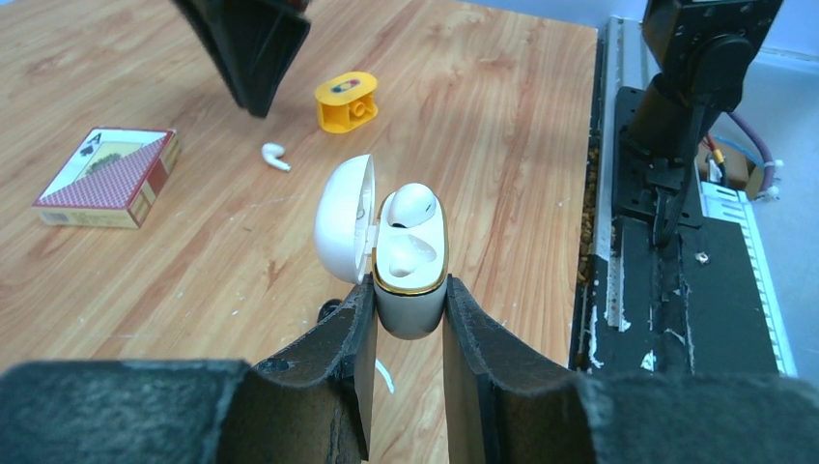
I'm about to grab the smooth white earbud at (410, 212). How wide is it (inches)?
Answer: To fit around the smooth white earbud at (410, 212), the fingers should spread 0.6 inches.
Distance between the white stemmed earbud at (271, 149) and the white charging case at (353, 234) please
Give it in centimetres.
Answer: The straight-line distance between the white stemmed earbud at (271, 149) and the white charging case at (353, 234) is 27.3 centimetres.
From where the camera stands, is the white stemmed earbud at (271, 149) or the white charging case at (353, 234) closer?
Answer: When the white stemmed earbud at (271, 149) and the white charging case at (353, 234) are compared by distance to the camera, the closer is the white charging case.
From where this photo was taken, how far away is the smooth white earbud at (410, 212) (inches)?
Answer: Looking through the camera, the smooth white earbud at (410, 212) is about 5.3 inches away.
